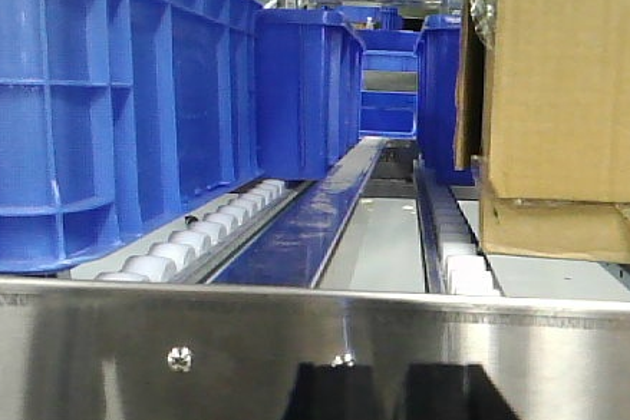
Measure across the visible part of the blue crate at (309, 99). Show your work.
Actual size ≈ 17.0 cm
Edge pixels: (309, 10), (309, 178)
Size in the image = 178 - 10 = 168 px
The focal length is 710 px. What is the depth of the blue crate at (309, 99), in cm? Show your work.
Depth = focal length · actual size / size in the image = 710 · 17.0 / 168 = 71.8 cm
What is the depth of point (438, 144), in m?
0.726
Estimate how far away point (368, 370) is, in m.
0.107
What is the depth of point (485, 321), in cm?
23.8
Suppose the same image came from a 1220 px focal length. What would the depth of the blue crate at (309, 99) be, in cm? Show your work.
Depth = focal length · actual size / size in the image = 1220 · 17.0 / 168 = 123.5 cm
